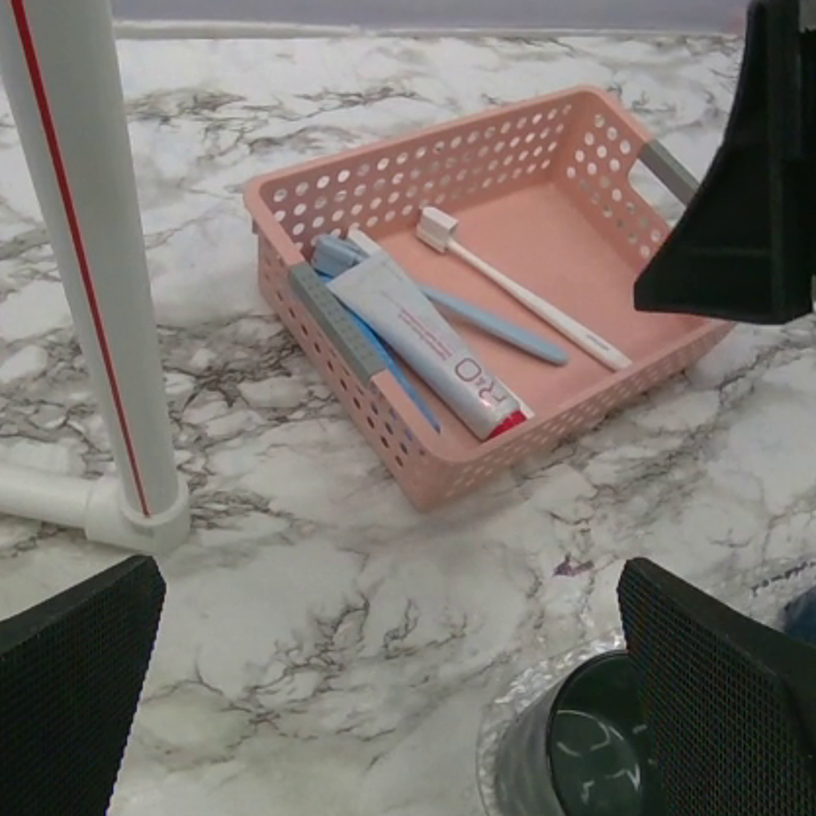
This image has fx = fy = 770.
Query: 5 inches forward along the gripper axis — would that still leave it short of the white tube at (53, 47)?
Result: No.
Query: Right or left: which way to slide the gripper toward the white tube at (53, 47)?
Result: left
